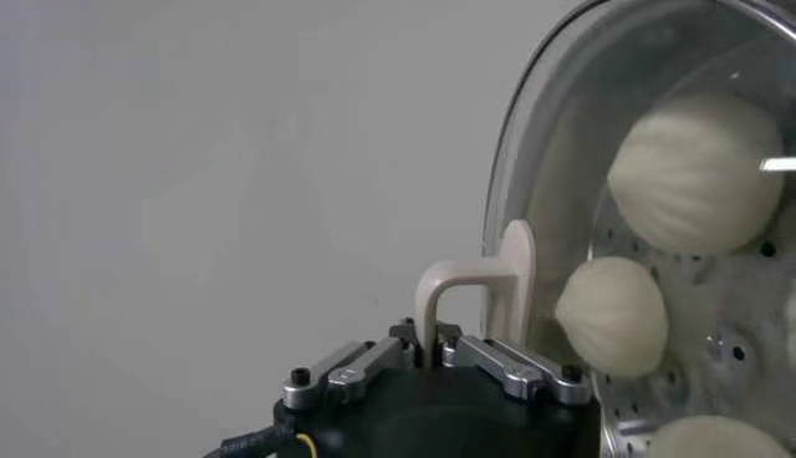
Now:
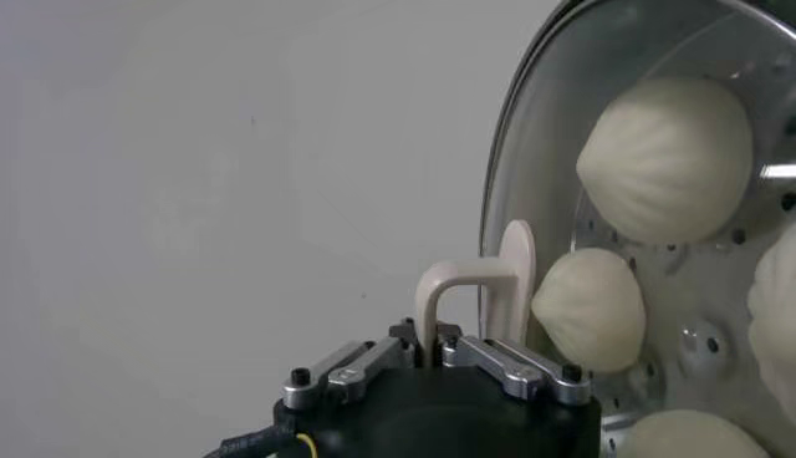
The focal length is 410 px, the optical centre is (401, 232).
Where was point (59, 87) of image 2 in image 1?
[75, 88]
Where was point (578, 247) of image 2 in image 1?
[597, 254]
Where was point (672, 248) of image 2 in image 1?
[697, 258]
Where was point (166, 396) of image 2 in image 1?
[176, 396]
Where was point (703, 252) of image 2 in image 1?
[729, 262]
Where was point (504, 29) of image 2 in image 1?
[517, 36]
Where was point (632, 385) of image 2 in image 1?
[653, 391]
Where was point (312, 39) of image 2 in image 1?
[328, 43]
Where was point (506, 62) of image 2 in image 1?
[519, 69]
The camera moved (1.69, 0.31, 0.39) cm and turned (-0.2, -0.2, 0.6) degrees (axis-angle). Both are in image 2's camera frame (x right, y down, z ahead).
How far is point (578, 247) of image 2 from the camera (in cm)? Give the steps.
Match in image 1: (597, 254)
Lens distortion: small
Without the rotation = (597, 254) rotated by (0.2, 0.2, -0.6) degrees = (599, 251)
Disparity in x = 599 - 578 = 21 px
Pixels from centre = 599 - 401 = 198 px
Depth = (focal length * move right - pixels from centre * move ahead) / disparity = (410 * 1.69 - 198 * 0.39) / 21 = (692.9 - 77.22) / 21 = 615.68 / 21 = 29.3 cm
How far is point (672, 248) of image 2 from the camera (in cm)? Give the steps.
Match in image 1: (697, 258)
Lens distortion: small
Without the rotation = (697, 258) rotated by (0.2, 0.2, -0.6) degrees = (699, 254)
Disparity in x = 699 - 672 = 27 px
Pixels from centre = 699 - 401 = 298 px
Depth = (focal length * move right - pixels from centre * move ahead) / disparity = (410 * 1.69 - 298 * 0.39) / 27 = (692.9 - 116.22) / 27 = 576.68 / 27 = 21.4 cm
